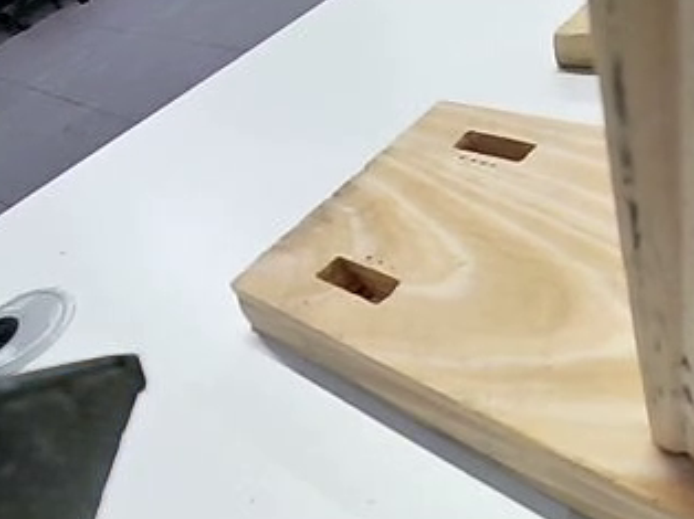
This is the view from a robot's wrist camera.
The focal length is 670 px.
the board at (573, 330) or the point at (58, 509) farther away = board at (573, 330)
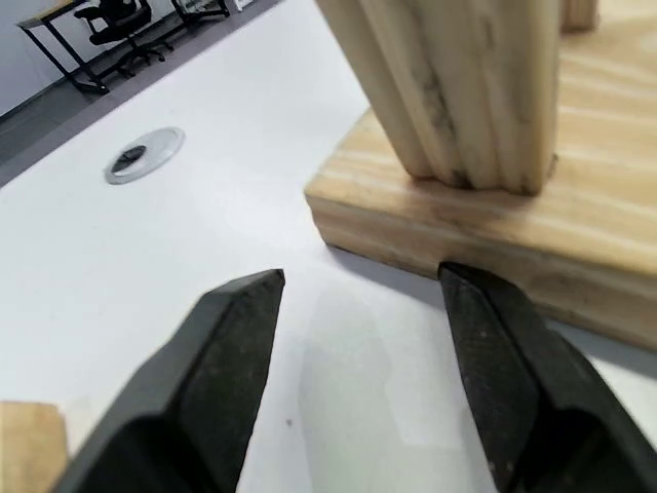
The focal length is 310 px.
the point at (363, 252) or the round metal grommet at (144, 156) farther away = round metal grommet at (144, 156)
